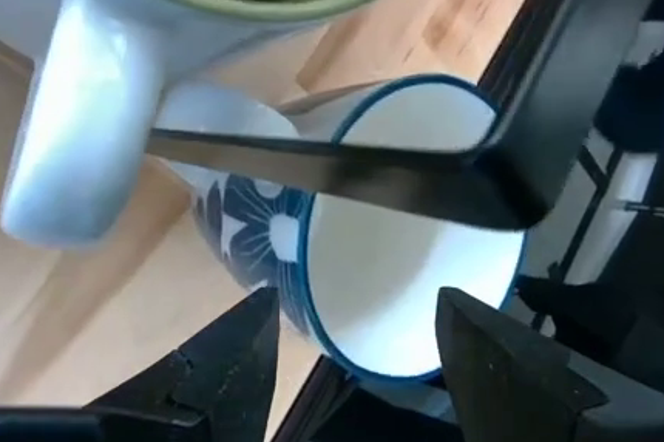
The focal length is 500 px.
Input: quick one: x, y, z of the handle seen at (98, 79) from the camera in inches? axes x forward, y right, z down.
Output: (2.7, -1.2, -0.8)
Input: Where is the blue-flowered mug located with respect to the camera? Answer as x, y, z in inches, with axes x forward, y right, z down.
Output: (5.4, 0.4, 0.4)
